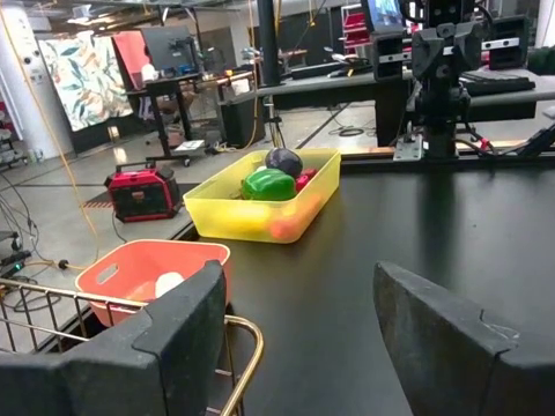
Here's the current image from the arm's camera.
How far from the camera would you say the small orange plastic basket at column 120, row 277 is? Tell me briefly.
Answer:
44 centimetres, roughly.
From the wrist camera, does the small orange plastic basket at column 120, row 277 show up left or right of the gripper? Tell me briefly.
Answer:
I'm going with left.
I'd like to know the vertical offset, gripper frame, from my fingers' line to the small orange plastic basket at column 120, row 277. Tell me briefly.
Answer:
A correction of 17 centimetres down.
